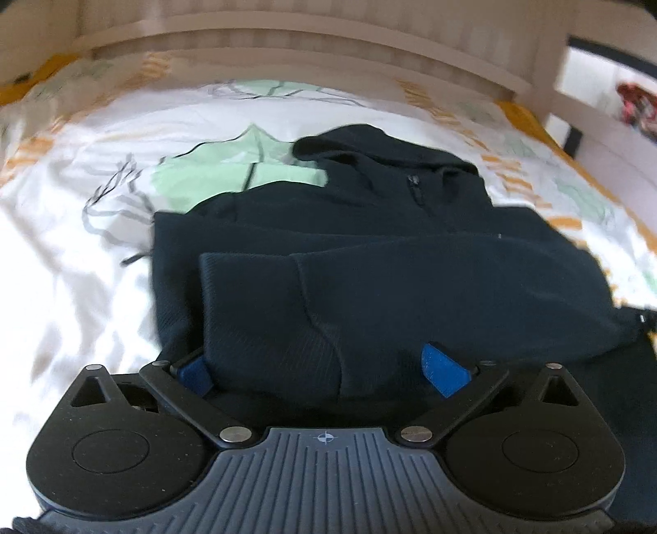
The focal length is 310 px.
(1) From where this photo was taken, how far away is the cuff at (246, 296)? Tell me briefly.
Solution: The distance between the lens and the cuff at (246, 296) is 144mm.
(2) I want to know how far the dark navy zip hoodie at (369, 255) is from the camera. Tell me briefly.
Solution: In this image, the depth of the dark navy zip hoodie at (369, 255) is roughly 182mm.
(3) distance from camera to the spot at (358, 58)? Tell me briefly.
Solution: In camera coordinates, the spot at (358, 58) has a depth of 866mm.
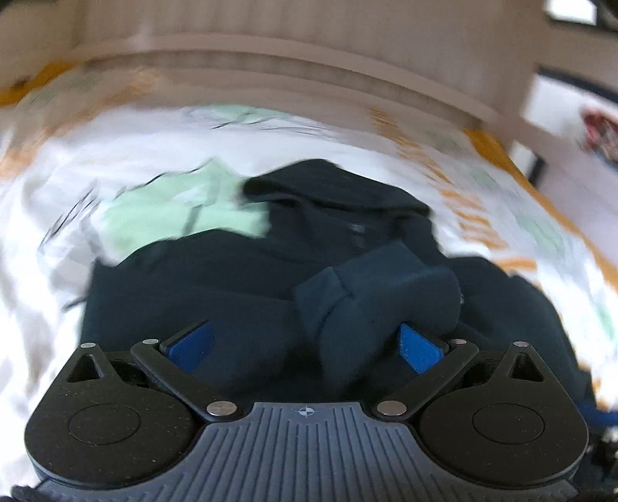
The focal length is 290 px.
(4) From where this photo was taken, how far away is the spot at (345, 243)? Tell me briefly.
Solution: The distance between the lens and the spot at (345, 243) is 271mm.
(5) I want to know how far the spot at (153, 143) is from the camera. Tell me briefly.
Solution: In this image, the depth of the spot at (153, 143) is roughly 381mm.
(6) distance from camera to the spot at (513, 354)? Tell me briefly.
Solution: In camera coordinates, the spot at (513, 354) has a depth of 73mm.
